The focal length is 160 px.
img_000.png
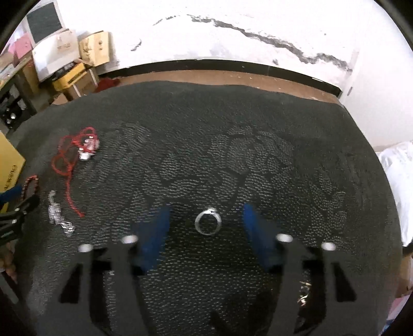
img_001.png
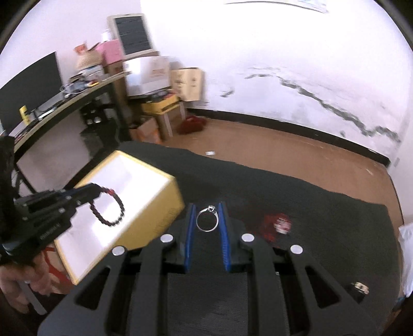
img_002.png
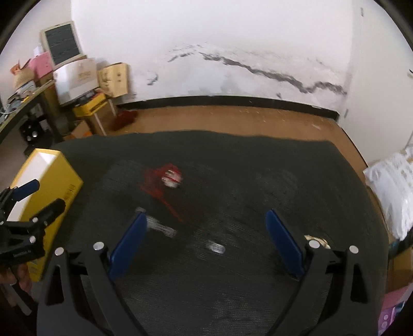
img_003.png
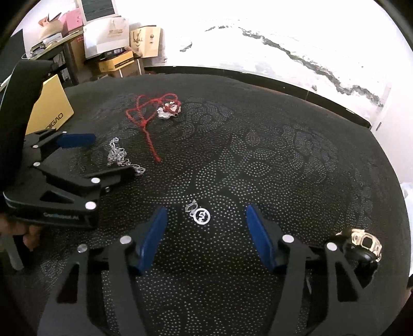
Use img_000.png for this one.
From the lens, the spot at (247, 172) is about 13cm away.
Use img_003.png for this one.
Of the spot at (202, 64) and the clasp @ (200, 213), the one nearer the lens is the clasp @ (200, 213).
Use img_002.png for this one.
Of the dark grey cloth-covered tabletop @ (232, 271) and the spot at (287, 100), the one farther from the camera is the spot at (287, 100).
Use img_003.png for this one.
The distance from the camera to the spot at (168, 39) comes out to 112cm.
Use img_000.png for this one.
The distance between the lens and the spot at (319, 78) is 102cm.
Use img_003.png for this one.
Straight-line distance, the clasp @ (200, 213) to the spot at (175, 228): 2cm.
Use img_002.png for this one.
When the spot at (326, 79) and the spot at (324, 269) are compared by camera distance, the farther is the spot at (326, 79).
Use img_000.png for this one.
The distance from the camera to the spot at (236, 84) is 106cm.
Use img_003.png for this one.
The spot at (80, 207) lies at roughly 7cm from the camera.
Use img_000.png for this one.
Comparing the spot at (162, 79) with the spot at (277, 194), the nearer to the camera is the spot at (277, 194).
